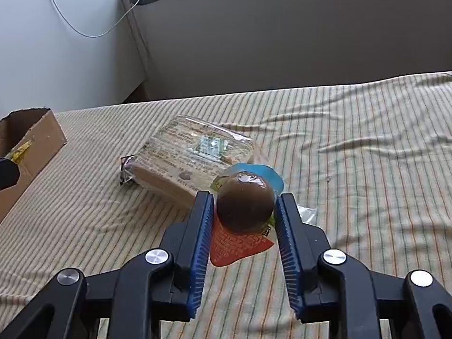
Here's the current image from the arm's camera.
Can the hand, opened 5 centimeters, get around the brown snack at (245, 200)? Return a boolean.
true
